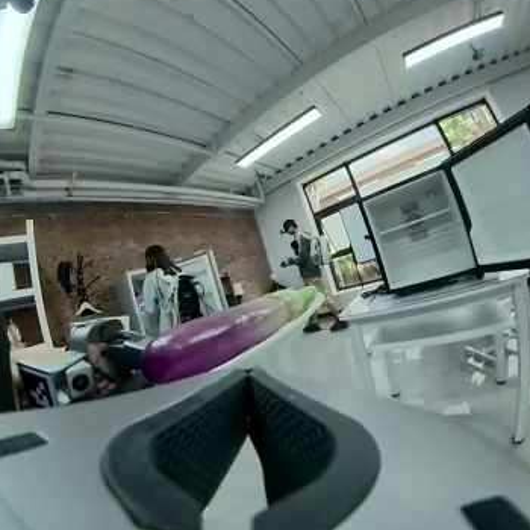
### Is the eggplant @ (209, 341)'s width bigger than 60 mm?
no

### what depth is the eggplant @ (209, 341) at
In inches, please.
6.9 in or so.

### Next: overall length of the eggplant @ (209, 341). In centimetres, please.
Estimated 15.0 cm.

